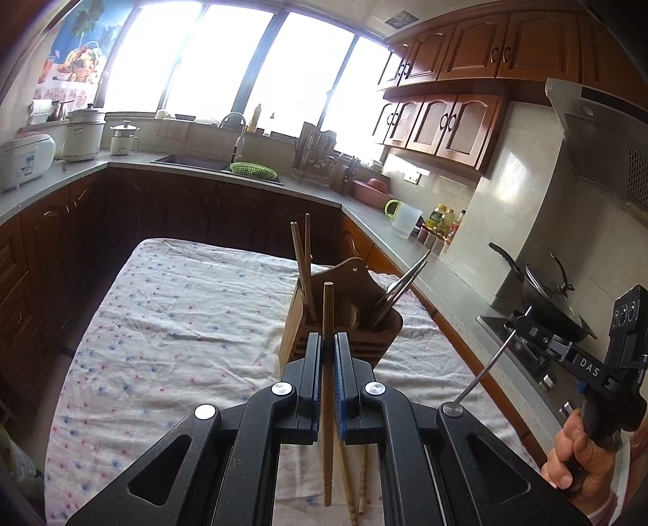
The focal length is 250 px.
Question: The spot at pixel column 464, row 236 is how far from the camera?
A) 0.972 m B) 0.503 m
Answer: A

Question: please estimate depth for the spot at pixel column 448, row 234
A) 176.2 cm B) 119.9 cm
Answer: B

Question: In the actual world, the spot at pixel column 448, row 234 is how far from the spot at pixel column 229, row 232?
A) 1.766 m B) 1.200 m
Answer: B

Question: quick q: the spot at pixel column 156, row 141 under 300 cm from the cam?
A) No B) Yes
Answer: B

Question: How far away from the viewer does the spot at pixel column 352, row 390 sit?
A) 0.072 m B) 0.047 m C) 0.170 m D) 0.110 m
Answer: A

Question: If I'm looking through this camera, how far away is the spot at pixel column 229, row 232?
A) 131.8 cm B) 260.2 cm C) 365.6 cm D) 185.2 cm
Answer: A

